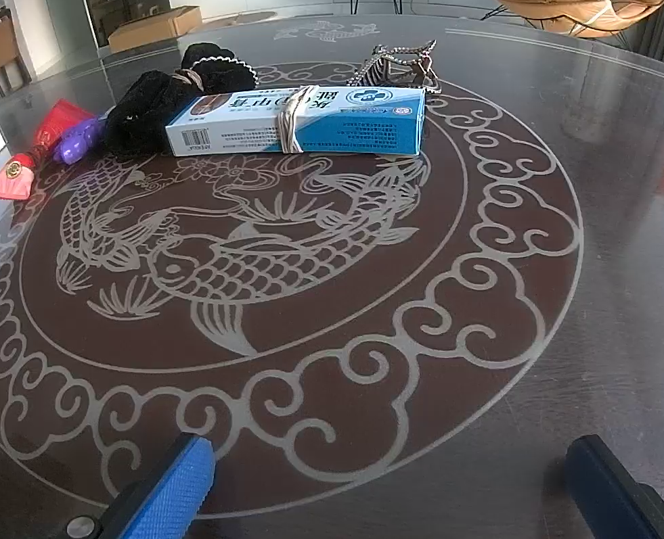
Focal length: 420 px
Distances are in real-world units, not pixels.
distance from the spot at (x=483, y=114) to the spot at (x=200, y=200) ... 178 millimeters
the dark table seen at (x=651, y=260) depth (from camera) ... 149 millimeters
the spot at (x=77, y=324) observed depth ... 158 millimeters
